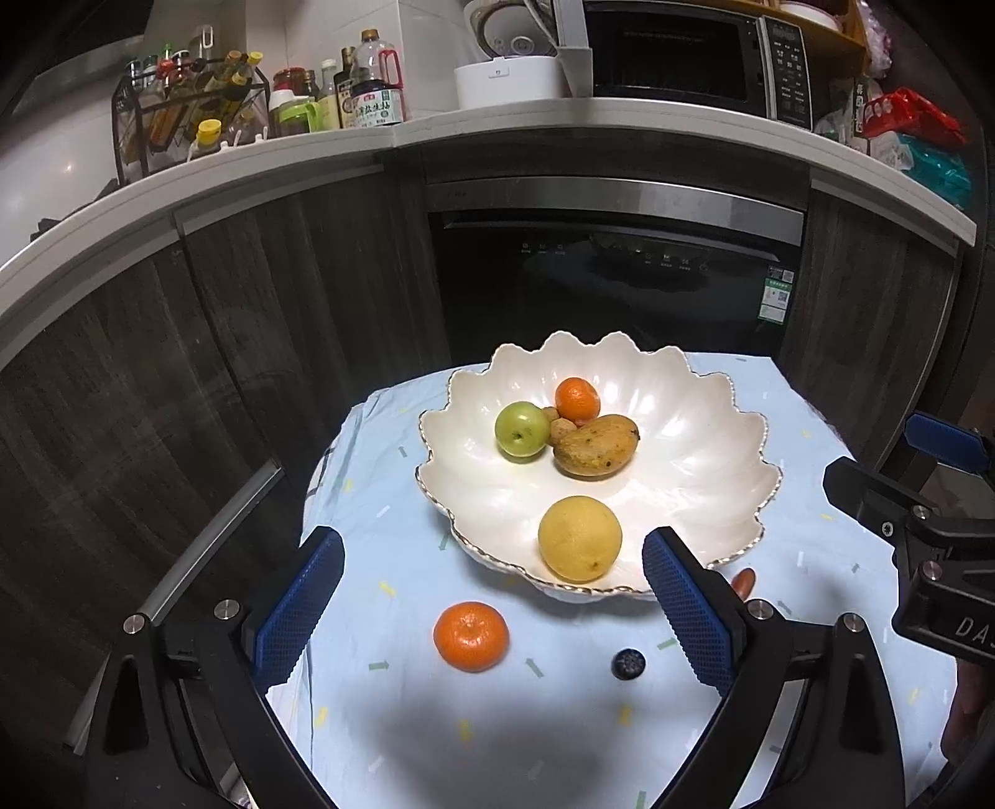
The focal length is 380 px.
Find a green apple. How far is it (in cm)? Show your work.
Position in the image: (523, 425)
Opposite edges: (522, 401), (522, 457)
Size in pixels = 457 − 401 = 56 px
Actual size ≈ 4.8 cm
Distance from the camera = focal length × actual size / size in pixels = 380 × 4.8 / 56 = 32.6 cm
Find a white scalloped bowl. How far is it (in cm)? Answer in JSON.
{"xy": [699, 476], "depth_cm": 29.7}
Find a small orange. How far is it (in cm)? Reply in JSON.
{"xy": [471, 630], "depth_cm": 20.0}
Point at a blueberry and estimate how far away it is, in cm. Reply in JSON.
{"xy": [627, 664], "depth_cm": 19.1}
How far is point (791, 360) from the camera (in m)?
0.458
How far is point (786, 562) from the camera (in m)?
0.226
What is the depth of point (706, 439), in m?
0.313
